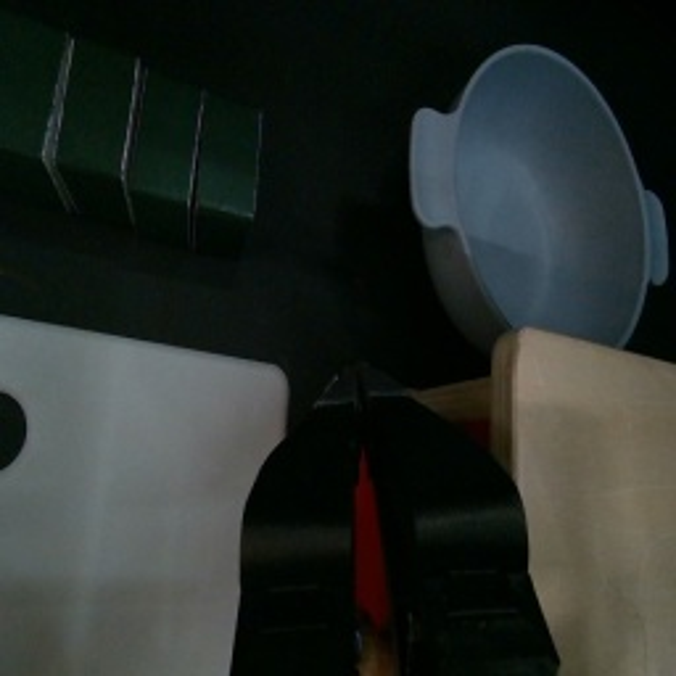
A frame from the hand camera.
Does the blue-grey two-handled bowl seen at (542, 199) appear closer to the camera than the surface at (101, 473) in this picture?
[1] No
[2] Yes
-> 1
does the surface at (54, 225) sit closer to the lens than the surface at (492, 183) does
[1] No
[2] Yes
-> 2
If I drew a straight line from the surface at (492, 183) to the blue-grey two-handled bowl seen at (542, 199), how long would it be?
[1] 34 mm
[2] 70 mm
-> 1
